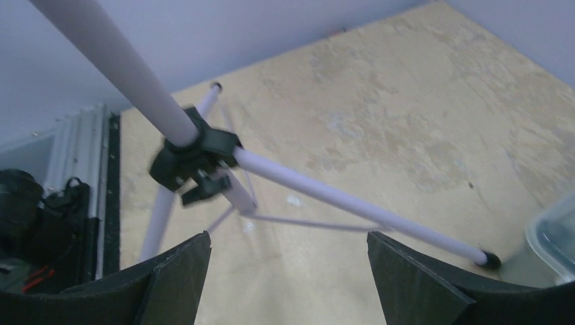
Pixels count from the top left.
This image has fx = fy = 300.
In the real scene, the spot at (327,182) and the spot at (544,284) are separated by 25 centimetres, point to point.
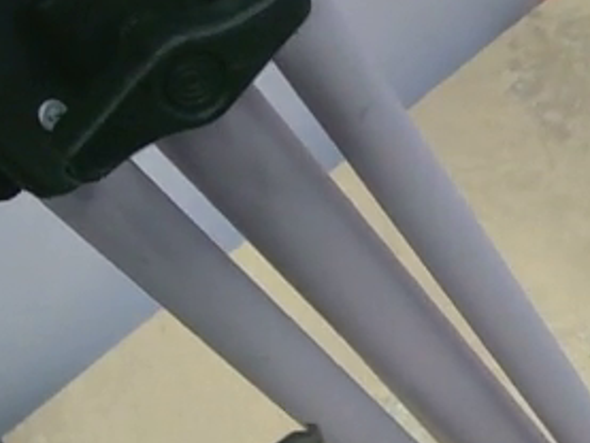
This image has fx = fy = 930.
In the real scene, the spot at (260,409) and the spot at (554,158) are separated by 22 centimetres, point to point.
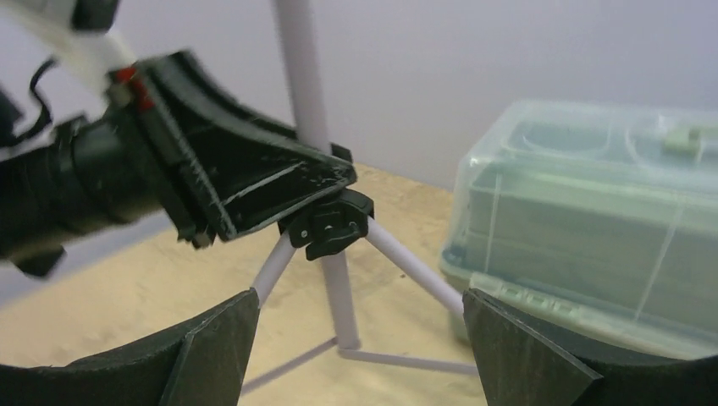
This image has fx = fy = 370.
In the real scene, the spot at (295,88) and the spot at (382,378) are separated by 29 centimetres, point to point.
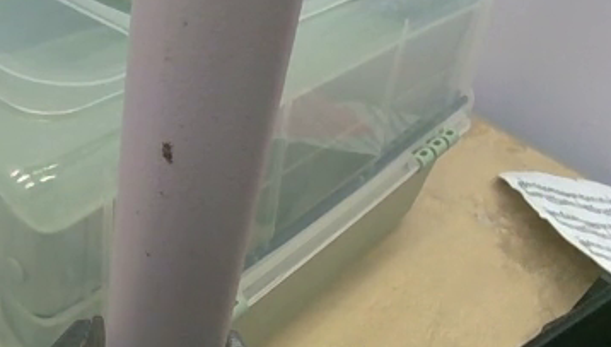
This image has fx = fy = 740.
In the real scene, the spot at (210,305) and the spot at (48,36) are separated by 24 centimetres, point to point.
